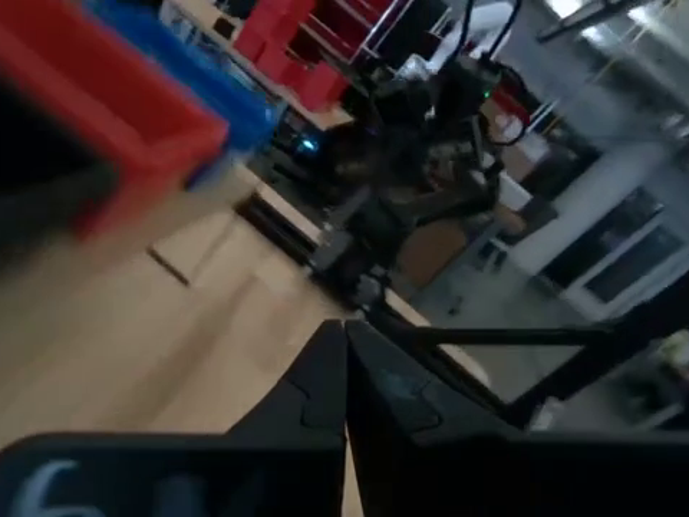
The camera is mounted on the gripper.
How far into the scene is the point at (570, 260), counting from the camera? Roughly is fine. About 578 centimetres
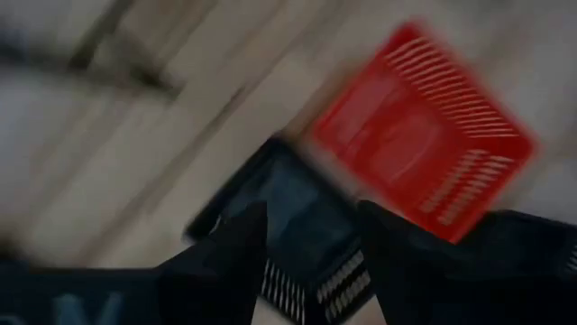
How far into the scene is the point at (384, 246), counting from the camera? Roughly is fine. About 8 centimetres
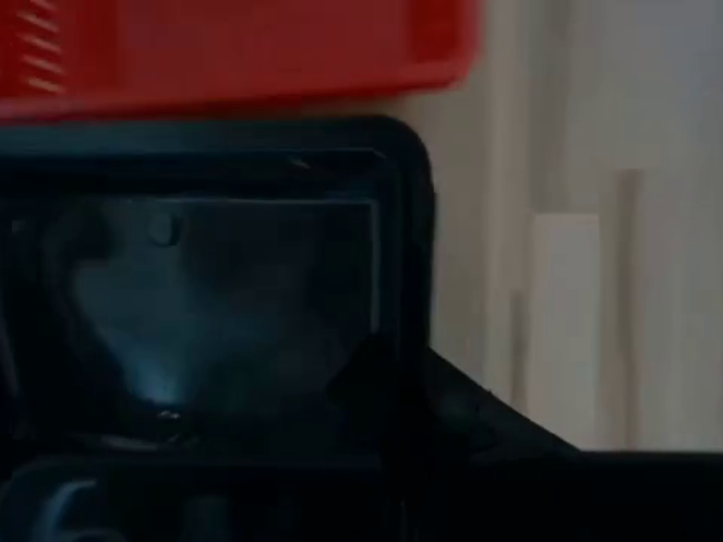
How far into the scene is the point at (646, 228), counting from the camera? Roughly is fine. About 31 centimetres
